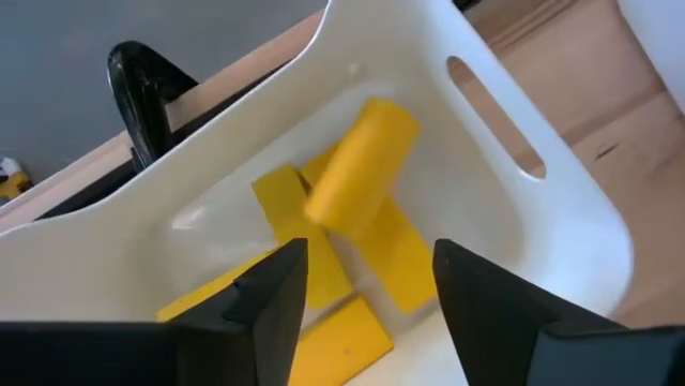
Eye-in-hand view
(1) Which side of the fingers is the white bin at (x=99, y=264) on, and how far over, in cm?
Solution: left by 12.1
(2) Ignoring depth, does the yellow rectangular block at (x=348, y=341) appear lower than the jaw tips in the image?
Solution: yes
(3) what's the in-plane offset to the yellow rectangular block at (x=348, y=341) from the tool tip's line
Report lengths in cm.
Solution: left by 0.9, down by 7.6
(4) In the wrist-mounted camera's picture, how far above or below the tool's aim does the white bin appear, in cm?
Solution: down by 2.6
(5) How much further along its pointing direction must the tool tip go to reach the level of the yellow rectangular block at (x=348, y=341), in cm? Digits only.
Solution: 4.6
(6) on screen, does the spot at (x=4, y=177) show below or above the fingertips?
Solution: above
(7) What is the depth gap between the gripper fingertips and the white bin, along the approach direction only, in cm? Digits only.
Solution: 3.8
